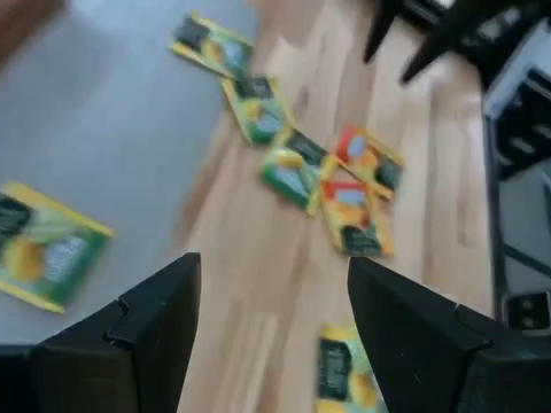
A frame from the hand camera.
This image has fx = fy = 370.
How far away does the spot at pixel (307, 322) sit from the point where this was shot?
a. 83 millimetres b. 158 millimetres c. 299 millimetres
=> c. 299 millimetres
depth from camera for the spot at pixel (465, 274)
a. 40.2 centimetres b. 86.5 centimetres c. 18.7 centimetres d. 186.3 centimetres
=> a. 40.2 centimetres
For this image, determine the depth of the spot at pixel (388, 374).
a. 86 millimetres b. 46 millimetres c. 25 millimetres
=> a. 86 millimetres
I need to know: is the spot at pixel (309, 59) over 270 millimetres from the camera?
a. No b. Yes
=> b. Yes
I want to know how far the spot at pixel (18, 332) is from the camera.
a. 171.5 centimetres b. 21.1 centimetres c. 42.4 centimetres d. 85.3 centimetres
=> b. 21.1 centimetres
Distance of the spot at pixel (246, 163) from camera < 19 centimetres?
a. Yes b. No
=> b. No
